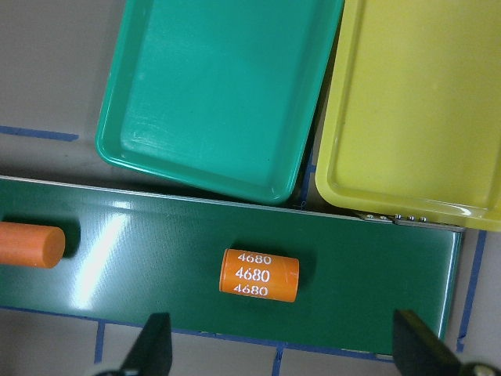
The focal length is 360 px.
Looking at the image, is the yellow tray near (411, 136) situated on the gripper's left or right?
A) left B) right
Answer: B
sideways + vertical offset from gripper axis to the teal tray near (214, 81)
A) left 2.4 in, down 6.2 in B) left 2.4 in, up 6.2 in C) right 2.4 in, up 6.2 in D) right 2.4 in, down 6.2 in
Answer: B
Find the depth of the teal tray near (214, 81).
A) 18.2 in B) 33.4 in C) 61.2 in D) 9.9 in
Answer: A
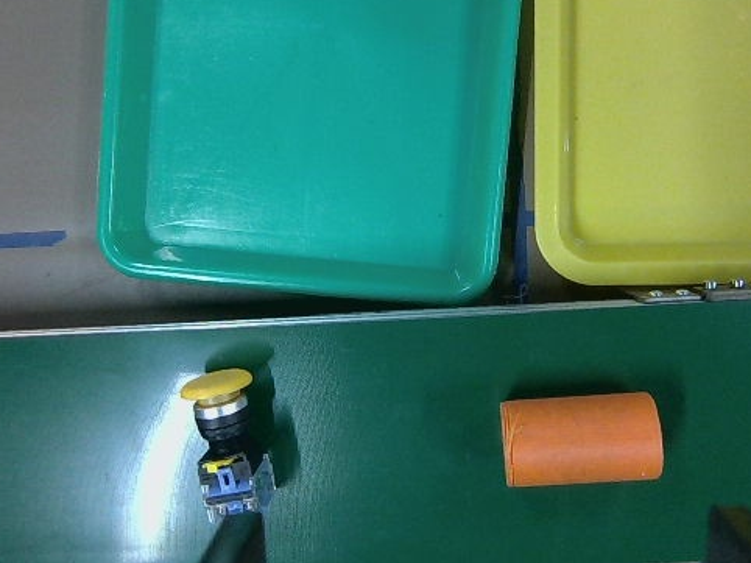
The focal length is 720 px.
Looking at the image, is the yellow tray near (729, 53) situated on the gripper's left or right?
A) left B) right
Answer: B
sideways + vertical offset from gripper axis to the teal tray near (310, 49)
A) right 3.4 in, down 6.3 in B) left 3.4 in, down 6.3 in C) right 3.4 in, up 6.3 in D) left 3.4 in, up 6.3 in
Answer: D
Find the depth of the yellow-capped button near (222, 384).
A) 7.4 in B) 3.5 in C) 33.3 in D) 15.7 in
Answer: D
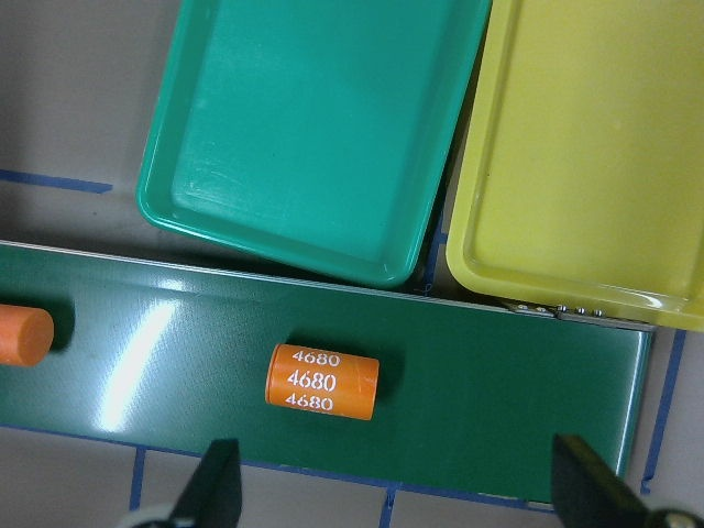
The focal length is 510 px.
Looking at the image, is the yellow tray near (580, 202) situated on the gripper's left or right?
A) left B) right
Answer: B
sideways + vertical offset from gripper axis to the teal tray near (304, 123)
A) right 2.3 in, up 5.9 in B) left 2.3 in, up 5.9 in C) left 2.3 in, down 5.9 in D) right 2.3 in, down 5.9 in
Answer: B
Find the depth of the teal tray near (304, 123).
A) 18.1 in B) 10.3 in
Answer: A
